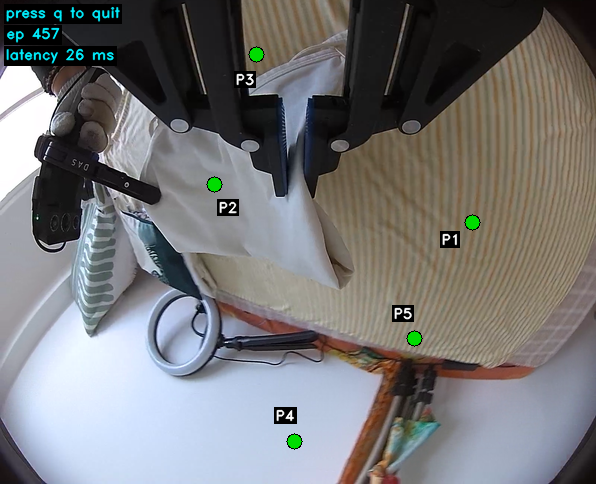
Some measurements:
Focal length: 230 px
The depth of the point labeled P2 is 15.3 centimeters.
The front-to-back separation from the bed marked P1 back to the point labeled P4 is 14.5 centimeters.
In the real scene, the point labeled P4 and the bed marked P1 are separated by 43.4 centimeters, point to point.
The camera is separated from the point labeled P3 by 14.7 centimeters.
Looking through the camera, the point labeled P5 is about 29.2 centimeters away.
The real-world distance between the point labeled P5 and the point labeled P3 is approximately 40.2 centimeters.
